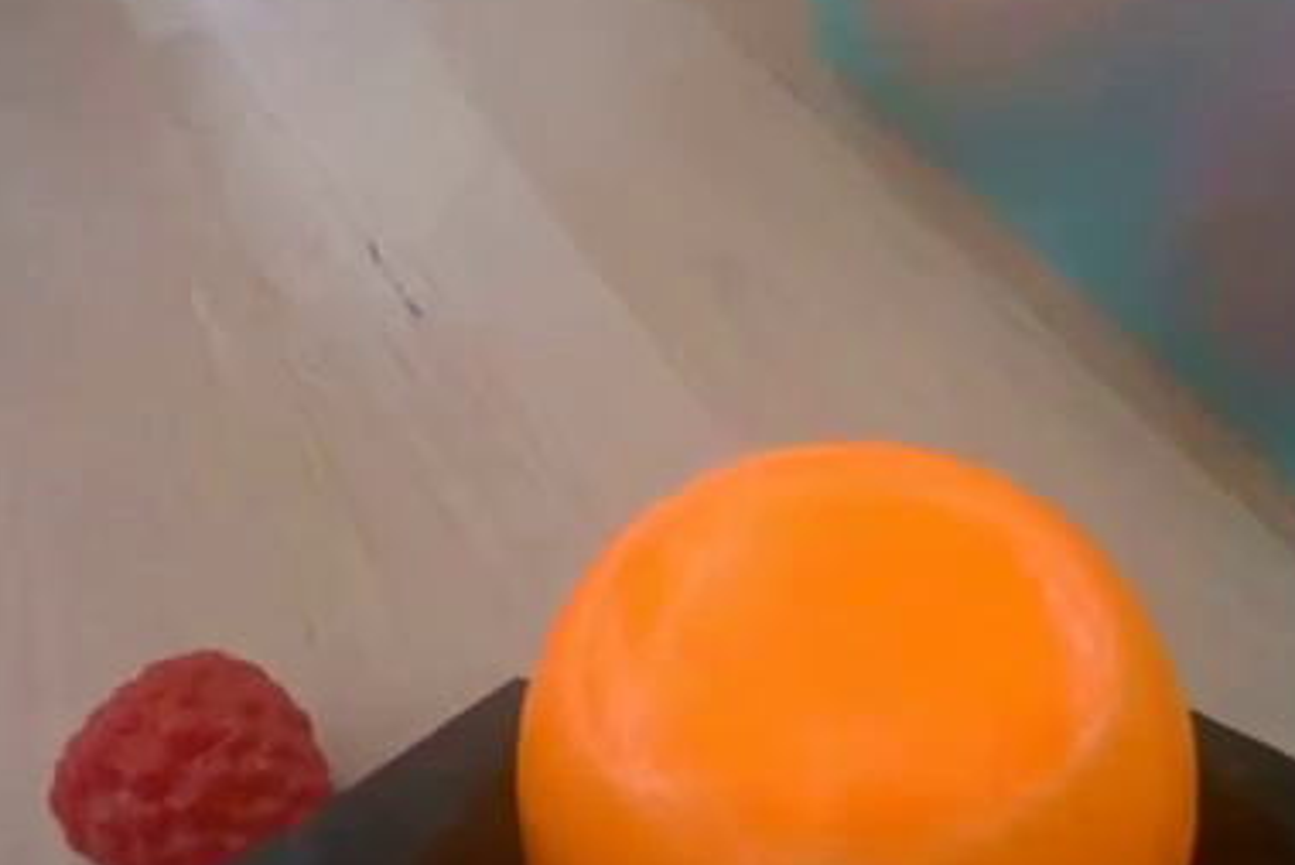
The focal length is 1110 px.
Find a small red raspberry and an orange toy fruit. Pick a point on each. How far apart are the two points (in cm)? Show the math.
Small red raspberry: at (186, 770), depth ≈ 10.4 cm
Orange toy fruit: at (849, 788), depth ≈ 7.4 cm
Offset in the image plane ≈ 6.0 cm
Depth offset = 10.4 - 7.4 = 3.0 cm
Straight-line distance = √(offset in the image plane² + depth offset²) = √(6.0² + 3.0²) = 6.7 cm
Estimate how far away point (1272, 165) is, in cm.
11.3
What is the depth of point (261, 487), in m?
0.150
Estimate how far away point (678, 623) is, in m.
0.083
